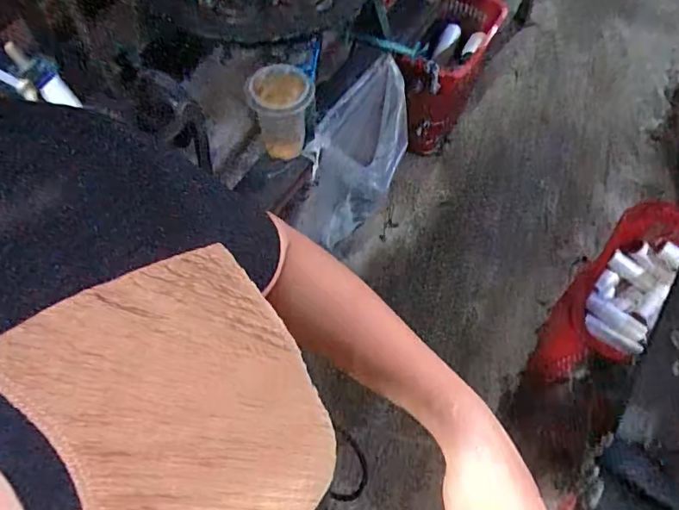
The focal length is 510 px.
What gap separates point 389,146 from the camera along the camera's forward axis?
1.08m

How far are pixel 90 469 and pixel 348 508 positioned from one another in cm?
120.3

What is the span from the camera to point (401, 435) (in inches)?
52.15

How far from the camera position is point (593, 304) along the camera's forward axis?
1.16m

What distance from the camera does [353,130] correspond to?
3.367 feet

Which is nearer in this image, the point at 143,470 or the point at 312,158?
the point at 143,470

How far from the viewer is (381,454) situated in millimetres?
1315

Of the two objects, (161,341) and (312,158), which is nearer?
(161,341)

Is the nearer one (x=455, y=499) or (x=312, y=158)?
(x=455, y=499)

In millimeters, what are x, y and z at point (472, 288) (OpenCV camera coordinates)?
(422, 105, 1616)

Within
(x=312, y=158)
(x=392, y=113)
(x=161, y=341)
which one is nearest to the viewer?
(x=161, y=341)

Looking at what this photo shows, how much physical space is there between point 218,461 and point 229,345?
0.191 feet

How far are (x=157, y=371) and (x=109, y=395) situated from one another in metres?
0.03

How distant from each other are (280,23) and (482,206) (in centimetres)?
105.0

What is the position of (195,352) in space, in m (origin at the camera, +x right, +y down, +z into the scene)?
(-0.073, 0.050, 0.258)

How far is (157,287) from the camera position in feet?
0.80

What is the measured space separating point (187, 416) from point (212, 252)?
0.08 m

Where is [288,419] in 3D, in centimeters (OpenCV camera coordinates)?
(-3.0, 9.7, 30.2)

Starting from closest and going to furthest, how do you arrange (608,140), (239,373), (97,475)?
(97,475)
(239,373)
(608,140)

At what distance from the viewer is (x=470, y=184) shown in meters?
1.67

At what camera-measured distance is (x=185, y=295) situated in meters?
0.26

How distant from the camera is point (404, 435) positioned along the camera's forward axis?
1324 mm

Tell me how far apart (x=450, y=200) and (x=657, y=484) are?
1104 mm
